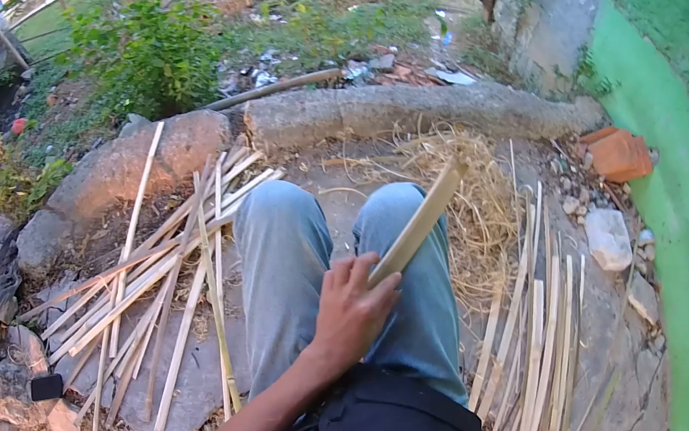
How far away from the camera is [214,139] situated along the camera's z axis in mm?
1068

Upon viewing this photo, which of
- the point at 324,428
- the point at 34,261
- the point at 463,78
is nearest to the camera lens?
the point at 324,428

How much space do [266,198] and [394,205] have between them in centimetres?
17.8

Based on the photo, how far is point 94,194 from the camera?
94.8 centimetres

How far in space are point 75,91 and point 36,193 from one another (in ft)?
6.58

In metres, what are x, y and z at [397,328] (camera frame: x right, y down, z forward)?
(0.077, 0.155, 0.429)

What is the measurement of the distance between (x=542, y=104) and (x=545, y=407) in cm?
125.0

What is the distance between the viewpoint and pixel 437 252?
447mm

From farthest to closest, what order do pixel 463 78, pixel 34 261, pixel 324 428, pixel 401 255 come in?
pixel 463 78 > pixel 34 261 > pixel 401 255 > pixel 324 428

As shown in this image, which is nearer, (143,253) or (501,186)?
(143,253)

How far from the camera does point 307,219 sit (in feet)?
1.48

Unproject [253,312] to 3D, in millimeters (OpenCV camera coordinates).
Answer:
(-126, 136, 426)

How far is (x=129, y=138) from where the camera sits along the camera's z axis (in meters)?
1.02

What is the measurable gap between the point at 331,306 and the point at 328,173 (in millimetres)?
766

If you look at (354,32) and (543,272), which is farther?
(354,32)

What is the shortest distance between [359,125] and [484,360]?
2.892 feet

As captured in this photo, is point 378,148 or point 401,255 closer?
point 401,255

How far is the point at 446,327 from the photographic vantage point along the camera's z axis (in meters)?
0.42

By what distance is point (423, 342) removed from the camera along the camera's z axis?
0.41 m

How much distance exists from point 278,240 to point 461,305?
64.0cm

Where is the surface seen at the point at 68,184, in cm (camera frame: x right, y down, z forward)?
(-103.9, -14.7, 89.9)

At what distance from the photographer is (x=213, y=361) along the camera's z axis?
0.73m

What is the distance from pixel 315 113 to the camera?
112.4 cm
